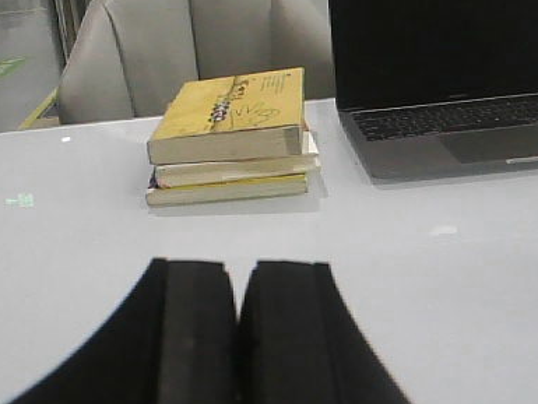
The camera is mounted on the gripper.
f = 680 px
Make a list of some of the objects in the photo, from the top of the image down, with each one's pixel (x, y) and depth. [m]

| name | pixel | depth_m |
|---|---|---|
| yellow book | [260, 115] | 0.657 |
| yellow book | [295, 183] | 0.637 |

